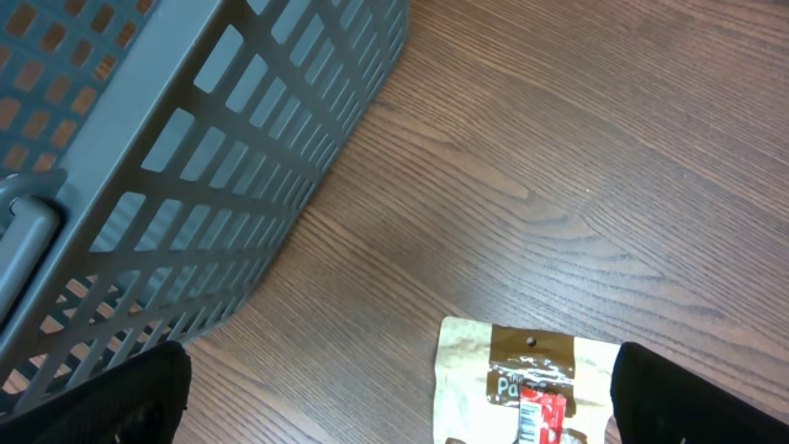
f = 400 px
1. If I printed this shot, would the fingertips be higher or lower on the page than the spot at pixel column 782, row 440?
In the shot, the fingertips appear higher than the spot at pixel column 782, row 440.
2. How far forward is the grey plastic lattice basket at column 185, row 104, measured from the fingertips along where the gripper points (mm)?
Still 76 millimetres.
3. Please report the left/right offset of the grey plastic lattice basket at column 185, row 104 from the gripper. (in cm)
Roughly 7.5 centimetres to the left for the grey plastic lattice basket at column 185, row 104.
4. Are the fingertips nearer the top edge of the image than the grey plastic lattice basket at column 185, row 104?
No.
